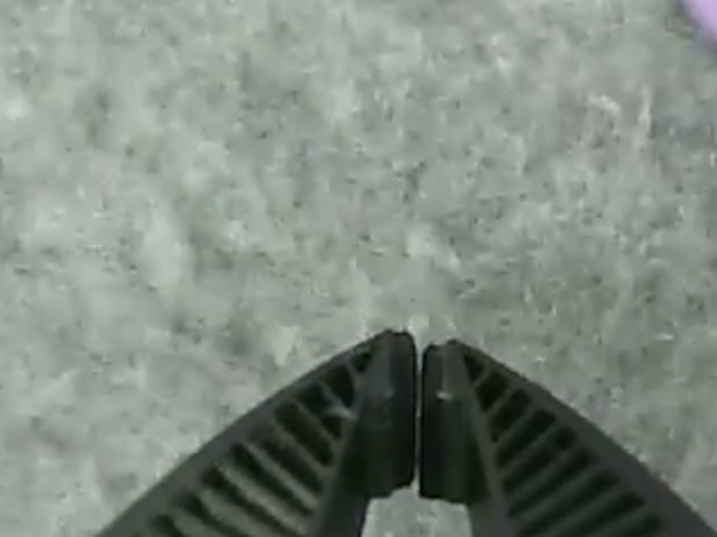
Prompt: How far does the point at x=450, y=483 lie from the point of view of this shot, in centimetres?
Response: 11.7

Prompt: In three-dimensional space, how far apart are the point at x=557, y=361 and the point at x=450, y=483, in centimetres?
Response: 2.5

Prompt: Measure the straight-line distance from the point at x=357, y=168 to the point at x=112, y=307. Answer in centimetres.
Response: 3.7

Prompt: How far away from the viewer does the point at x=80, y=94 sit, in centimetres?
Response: 14.5

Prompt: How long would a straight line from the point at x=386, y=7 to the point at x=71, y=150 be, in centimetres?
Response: 4.7

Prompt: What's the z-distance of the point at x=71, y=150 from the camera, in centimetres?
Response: 14.5

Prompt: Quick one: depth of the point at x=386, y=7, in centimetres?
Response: 13.8

